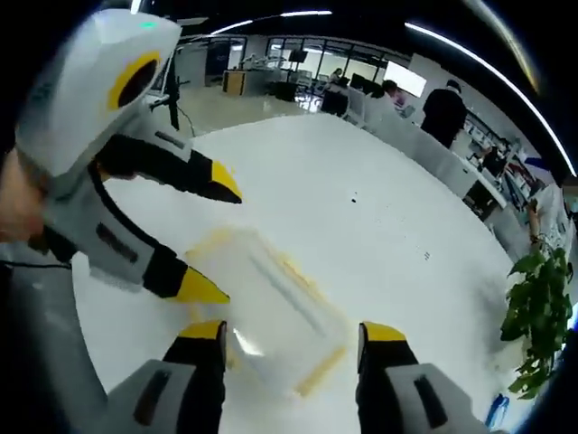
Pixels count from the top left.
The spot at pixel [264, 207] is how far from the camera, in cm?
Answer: 34.2 cm
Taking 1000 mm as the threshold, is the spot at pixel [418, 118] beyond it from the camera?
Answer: yes
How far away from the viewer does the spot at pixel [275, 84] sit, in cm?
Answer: 382.3 cm
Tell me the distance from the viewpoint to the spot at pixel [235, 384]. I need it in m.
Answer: 0.160 m
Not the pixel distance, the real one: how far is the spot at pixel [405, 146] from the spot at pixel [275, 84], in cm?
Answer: 471.7 cm
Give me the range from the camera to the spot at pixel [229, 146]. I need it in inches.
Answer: 18.6 in
